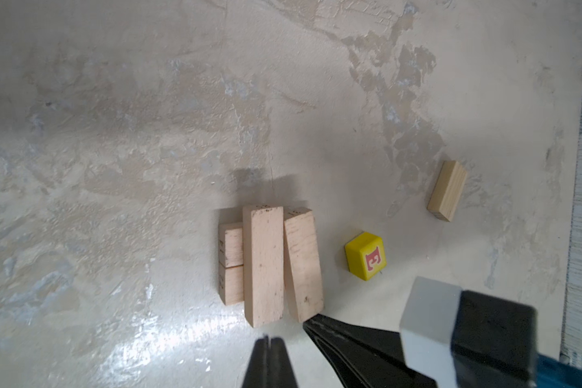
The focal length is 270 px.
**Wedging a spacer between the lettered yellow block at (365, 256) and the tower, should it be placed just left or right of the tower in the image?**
Right.

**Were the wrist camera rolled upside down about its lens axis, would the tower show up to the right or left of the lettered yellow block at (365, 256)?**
Right.

